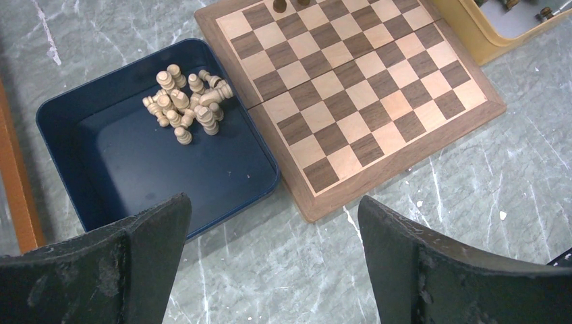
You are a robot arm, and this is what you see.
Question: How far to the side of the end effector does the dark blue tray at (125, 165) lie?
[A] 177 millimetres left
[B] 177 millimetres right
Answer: A

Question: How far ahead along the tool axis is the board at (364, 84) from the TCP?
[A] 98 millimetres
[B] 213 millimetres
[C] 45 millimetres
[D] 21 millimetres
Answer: B

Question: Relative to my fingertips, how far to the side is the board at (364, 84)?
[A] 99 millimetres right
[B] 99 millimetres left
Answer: A

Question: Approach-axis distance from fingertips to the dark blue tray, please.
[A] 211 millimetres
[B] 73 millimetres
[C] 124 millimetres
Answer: C

